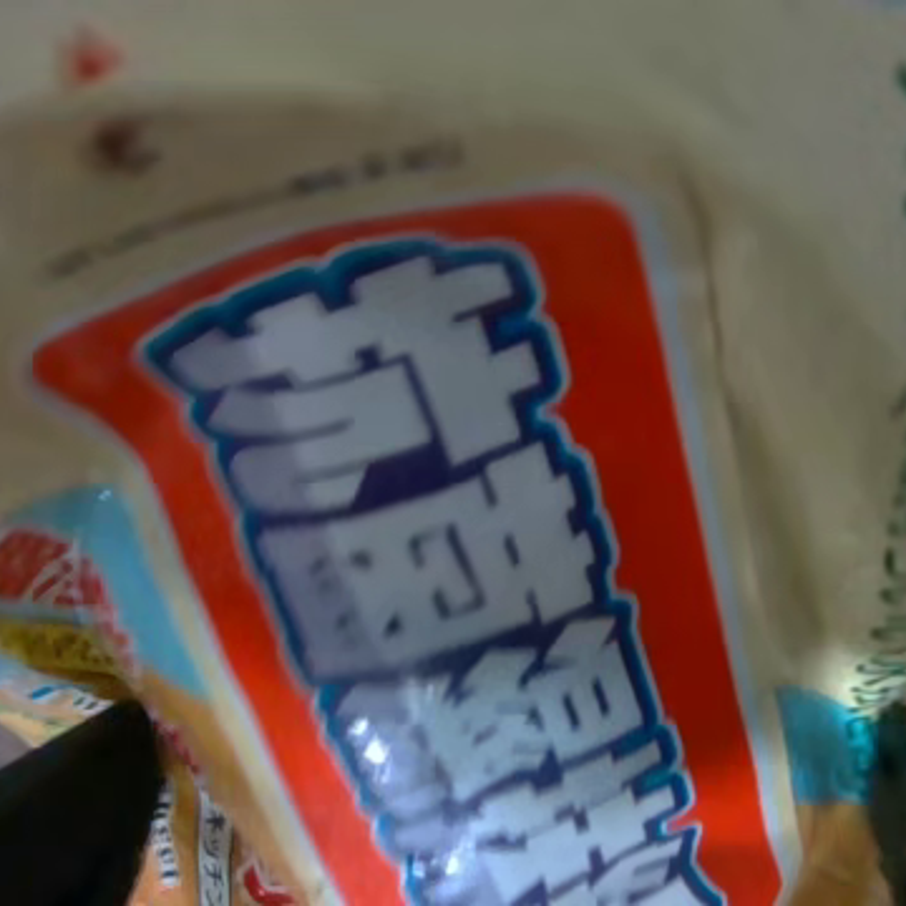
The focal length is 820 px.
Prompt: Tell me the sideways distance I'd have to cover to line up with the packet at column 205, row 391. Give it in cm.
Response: Left: 2.7cm.

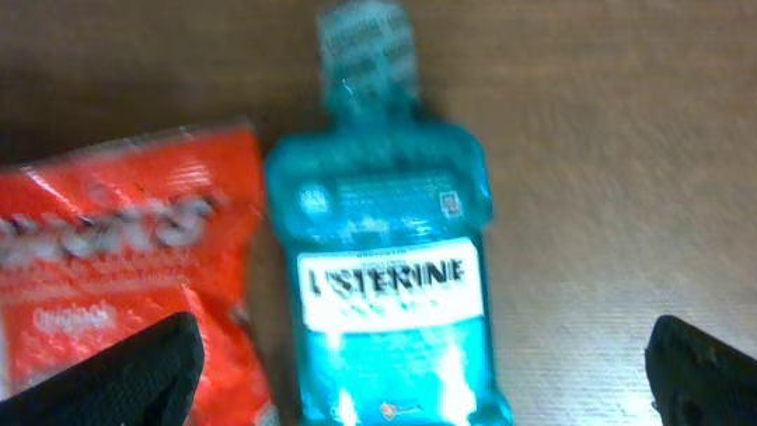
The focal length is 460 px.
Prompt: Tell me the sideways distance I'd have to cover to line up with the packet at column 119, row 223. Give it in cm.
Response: Left: 10.2cm.

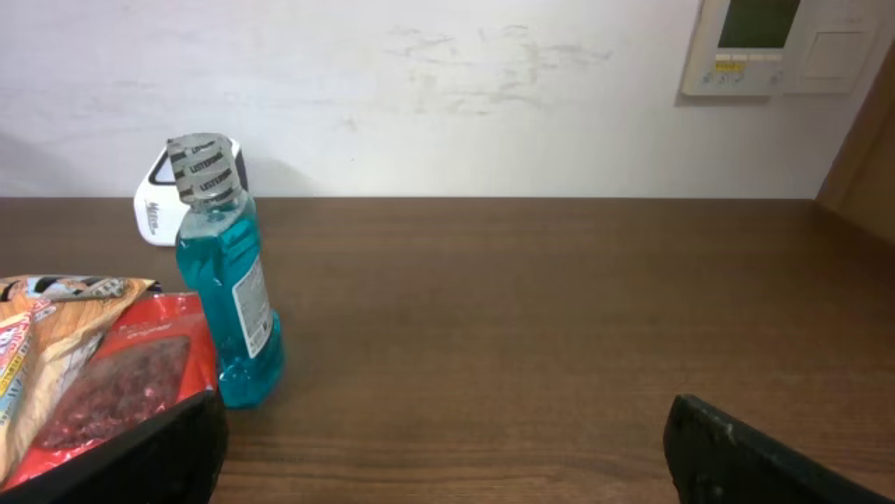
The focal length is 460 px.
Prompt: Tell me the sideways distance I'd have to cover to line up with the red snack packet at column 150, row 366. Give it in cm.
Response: Left: 18.9cm.

